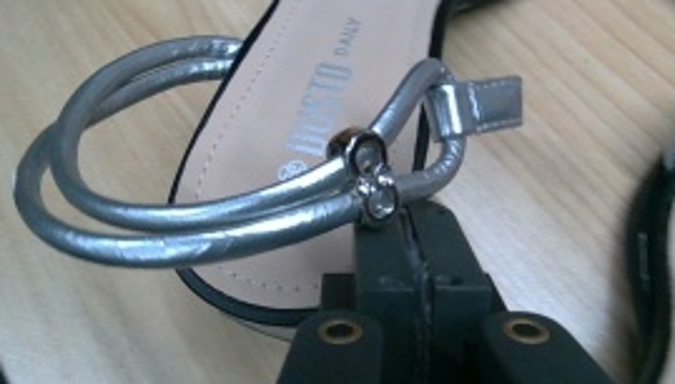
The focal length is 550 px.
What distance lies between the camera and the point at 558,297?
154 millimetres

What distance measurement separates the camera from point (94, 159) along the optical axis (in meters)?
0.180

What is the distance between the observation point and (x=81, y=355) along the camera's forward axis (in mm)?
156

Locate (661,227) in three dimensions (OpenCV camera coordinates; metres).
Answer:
(0.088, 0.010, 0.145)

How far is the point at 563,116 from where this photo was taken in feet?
0.578

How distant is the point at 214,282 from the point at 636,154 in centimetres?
13.5

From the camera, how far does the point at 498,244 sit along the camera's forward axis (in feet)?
0.529

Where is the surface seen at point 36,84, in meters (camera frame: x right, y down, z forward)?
(-0.104, -0.037, 0.192)

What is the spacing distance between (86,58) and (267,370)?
12.7cm

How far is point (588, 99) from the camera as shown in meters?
0.178

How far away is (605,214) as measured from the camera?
0.163m

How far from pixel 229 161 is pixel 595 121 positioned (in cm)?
11.8

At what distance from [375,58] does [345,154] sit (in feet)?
0.235

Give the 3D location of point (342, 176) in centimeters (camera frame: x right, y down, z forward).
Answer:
(0.1, -0.2, 9.3)

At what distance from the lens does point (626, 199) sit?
0.538 ft

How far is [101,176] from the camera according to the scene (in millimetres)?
177

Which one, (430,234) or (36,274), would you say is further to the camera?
(36,274)

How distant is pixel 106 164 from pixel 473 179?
11.8 centimetres

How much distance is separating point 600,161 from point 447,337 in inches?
4.65

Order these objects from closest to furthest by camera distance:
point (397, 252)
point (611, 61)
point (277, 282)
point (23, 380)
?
point (397, 252) < point (277, 282) < point (23, 380) < point (611, 61)

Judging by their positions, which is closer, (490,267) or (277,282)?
(277,282)

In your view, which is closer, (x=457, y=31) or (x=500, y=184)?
(x=500, y=184)

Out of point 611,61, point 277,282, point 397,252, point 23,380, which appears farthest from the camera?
point 611,61
